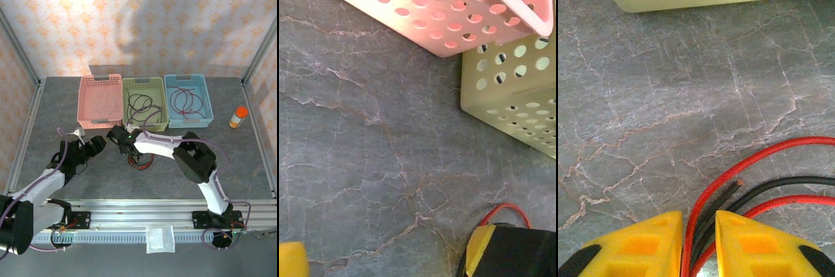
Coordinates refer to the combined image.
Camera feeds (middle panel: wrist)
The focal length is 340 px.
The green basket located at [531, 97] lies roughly 14.9 cm from the fingertips.
